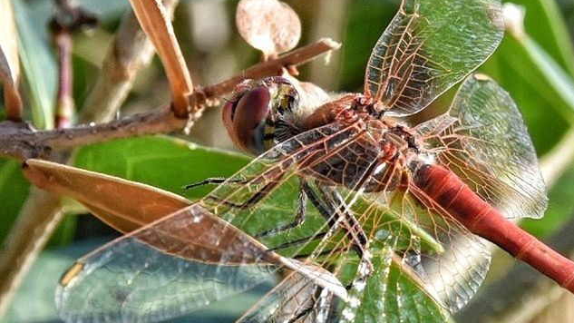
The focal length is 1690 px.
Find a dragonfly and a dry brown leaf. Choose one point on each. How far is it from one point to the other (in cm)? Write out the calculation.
Dragonfly: pixel (351, 220), depth: about 12.4 cm
Dry brown leaf: pixel (145, 211), depth: about 10.5 cm
Gap in the image plane: about 1.2 cm
Depth gap = 12.4 - 10.5 = 1.9 cm
Distance = sqrt(gap in the image plane^2 + depth gap^2) = sqrt(1.2^2 + 1.9^2) = 2.2 cm
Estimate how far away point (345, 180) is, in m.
0.124
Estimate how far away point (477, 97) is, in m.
0.134
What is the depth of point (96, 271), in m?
0.111
